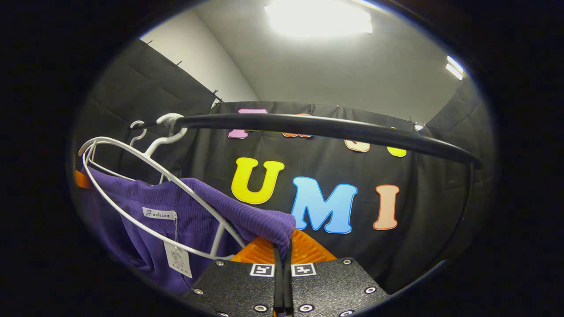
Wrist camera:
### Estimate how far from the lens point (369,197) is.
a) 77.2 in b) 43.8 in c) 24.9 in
c) 24.9 in

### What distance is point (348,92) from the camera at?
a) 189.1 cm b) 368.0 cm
a) 189.1 cm

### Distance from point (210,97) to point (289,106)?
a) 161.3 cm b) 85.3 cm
b) 85.3 cm

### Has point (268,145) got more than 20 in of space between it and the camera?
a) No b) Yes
b) Yes

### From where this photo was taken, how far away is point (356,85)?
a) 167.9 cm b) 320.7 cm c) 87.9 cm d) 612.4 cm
a) 167.9 cm

